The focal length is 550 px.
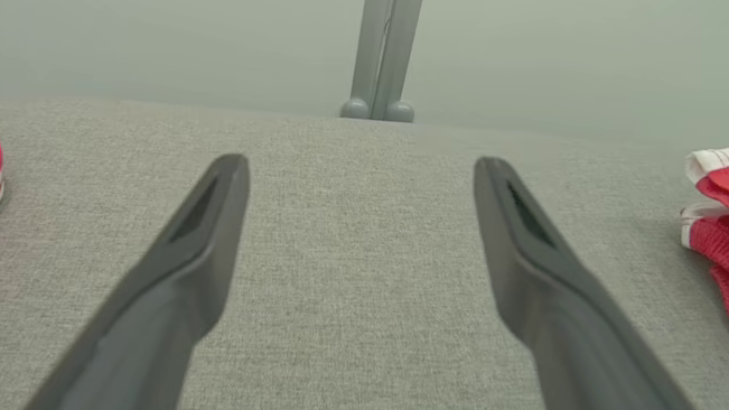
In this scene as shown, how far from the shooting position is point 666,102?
84.0 cm

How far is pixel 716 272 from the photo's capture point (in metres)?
0.313

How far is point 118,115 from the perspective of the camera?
39.1 cm

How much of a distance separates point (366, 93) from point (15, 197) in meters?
0.530

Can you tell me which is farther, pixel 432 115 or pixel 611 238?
pixel 432 115

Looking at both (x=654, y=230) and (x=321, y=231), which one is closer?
(x=321, y=231)

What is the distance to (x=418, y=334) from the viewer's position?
0.258 m

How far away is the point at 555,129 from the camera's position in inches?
33.05

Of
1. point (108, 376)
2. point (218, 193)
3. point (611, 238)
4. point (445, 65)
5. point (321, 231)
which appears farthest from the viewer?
point (445, 65)

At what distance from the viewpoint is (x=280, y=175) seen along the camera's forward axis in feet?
1.128

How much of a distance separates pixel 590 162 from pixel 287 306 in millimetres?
290

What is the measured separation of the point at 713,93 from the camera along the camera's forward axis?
2.763 ft

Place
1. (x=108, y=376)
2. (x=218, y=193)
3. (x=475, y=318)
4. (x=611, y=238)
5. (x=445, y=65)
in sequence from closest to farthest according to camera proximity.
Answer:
(x=108, y=376) → (x=218, y=193) → (x=475, y=318) → (x=611, y=238) → (x=445, y=65)

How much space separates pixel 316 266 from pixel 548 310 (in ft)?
0.695

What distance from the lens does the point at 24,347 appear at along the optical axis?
0.220 meters

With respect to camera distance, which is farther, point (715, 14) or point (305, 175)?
point (715, 14)

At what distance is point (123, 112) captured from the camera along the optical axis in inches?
15.59

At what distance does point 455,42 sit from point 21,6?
1.805 ft

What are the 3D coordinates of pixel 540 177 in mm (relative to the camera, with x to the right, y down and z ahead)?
(126, -20, 396)

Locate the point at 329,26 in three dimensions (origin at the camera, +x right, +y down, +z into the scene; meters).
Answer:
(-0.044, -0.233, 0.692)

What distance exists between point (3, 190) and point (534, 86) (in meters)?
0.688

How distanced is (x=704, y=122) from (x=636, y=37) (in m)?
0.219

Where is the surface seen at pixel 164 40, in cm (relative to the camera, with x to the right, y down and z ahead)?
(-25.5, -20.9, 67.1)
